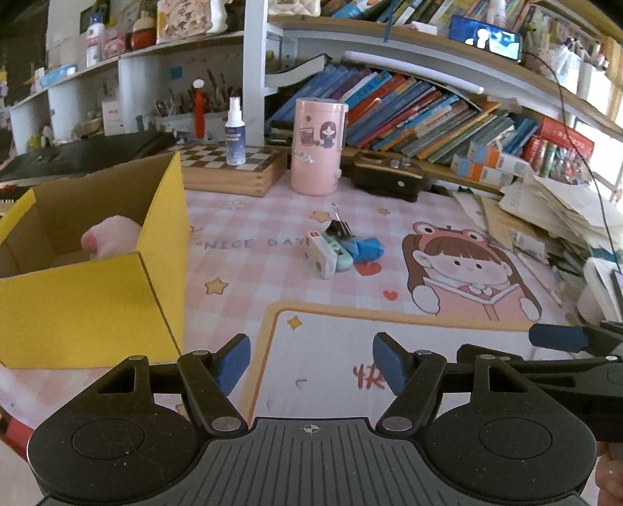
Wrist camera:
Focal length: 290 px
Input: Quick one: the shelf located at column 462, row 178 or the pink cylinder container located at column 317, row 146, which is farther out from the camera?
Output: the shelf
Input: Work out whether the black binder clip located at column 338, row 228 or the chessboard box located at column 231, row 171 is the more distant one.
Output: the chessboard box
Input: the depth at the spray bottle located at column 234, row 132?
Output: 42.2 centimeters
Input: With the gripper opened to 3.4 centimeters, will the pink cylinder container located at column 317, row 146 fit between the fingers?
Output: nope
